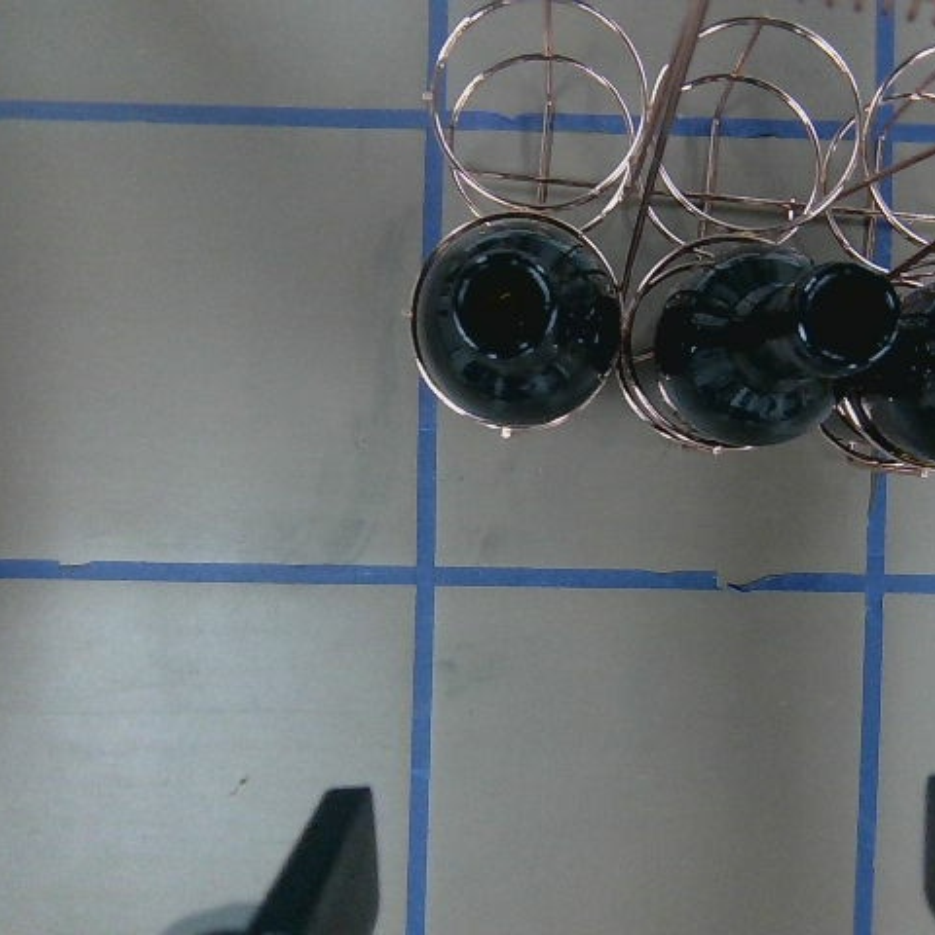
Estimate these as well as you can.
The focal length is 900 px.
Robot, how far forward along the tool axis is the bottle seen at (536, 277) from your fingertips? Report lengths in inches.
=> approx. 2.9 inches
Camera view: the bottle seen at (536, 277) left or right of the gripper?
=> left
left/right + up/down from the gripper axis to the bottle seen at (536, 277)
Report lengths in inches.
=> left: 0.9 inches, up: 3.9 inches
